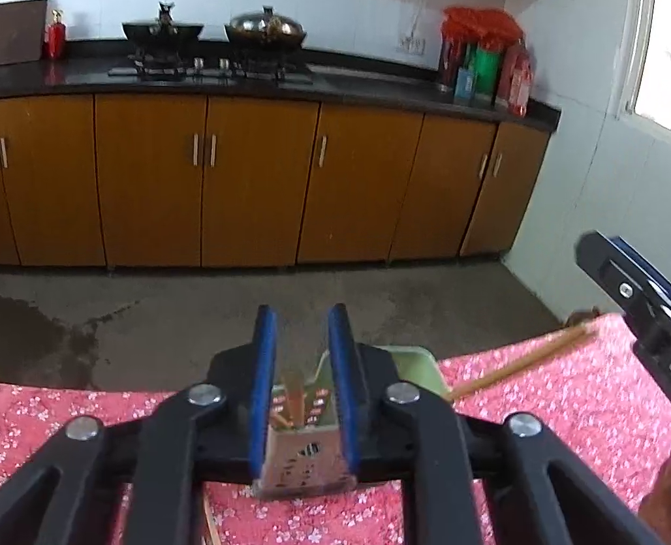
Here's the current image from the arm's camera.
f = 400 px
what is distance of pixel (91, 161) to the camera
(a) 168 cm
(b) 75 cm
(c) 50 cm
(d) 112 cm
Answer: d
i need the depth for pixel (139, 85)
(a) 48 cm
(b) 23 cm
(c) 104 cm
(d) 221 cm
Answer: c
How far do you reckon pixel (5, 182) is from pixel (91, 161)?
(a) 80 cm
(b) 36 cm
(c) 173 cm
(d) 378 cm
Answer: b
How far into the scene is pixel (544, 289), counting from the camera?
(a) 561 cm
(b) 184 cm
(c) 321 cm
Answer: b
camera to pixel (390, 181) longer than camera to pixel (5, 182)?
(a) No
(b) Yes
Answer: b
